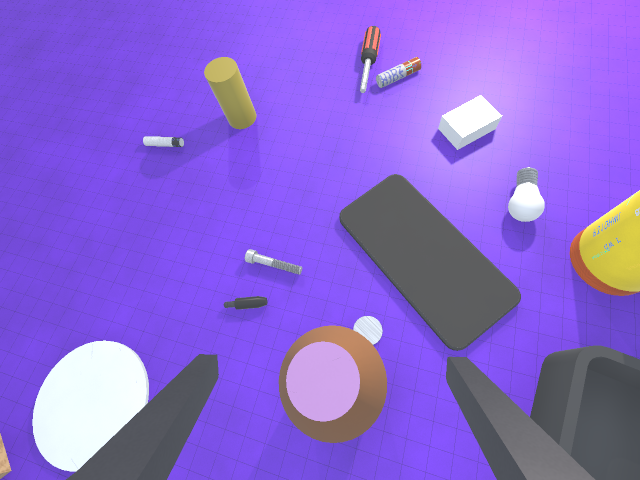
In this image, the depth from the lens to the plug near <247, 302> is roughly 307 mm.
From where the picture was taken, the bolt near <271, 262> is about 320 mm away.
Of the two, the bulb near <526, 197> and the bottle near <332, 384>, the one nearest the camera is the bottle.
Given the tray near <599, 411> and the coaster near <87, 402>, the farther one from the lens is the coaster.
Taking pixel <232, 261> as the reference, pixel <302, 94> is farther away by 69 mm.
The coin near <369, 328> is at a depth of 296 mm.
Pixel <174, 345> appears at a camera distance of 311 mm.
